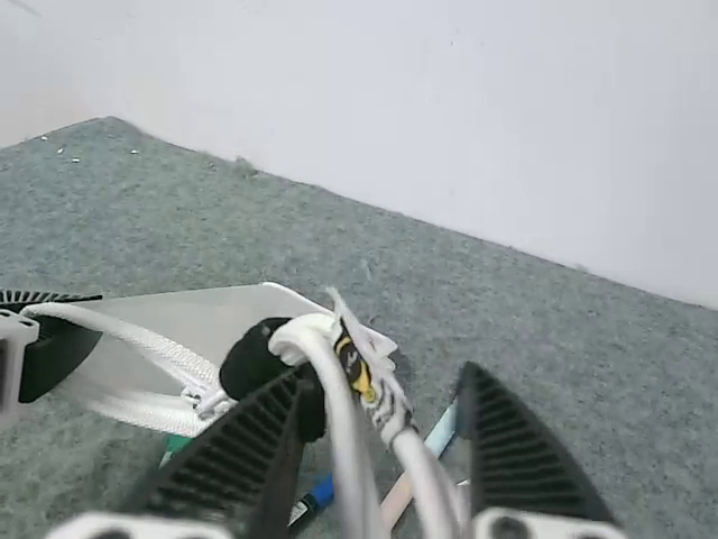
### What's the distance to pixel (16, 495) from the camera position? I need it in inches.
about 11.2 in

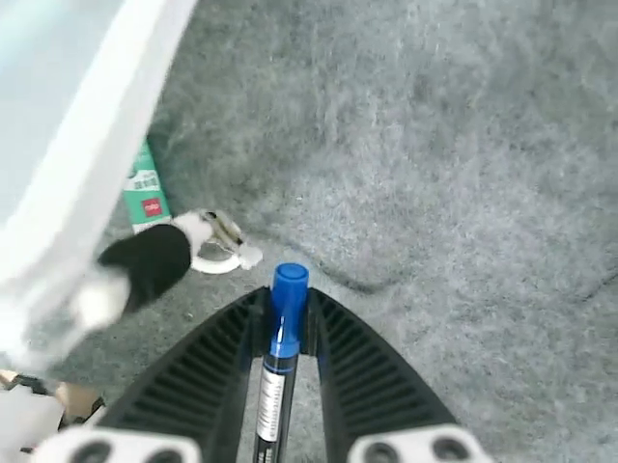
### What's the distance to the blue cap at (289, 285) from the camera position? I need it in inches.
about 5.0 in

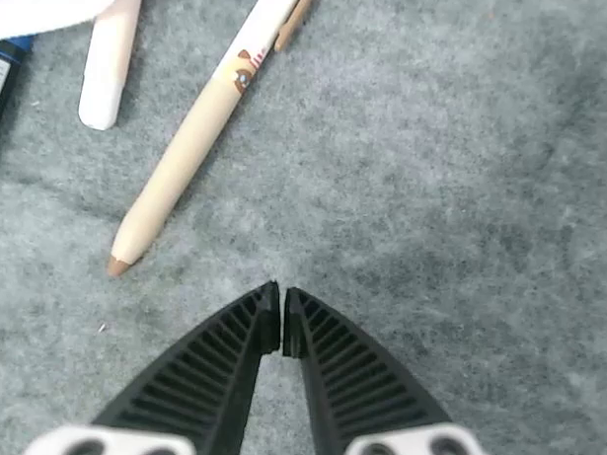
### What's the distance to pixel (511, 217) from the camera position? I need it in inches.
about 5.7 in

